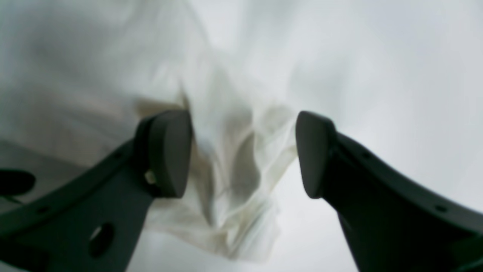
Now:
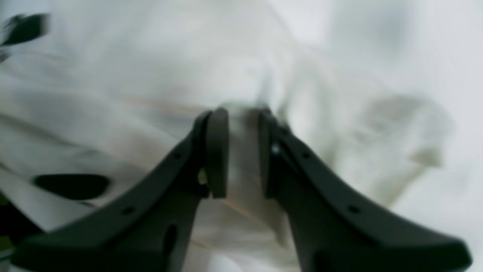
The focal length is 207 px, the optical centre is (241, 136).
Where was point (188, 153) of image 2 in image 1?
on the gripper
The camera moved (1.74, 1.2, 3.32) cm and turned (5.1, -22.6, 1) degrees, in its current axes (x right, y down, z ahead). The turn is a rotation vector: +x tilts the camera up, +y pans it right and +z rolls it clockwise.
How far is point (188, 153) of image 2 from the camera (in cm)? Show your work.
Match in image 1: it moves with the camera, so can't triangulate
Estimated depth: about 8.4 cm
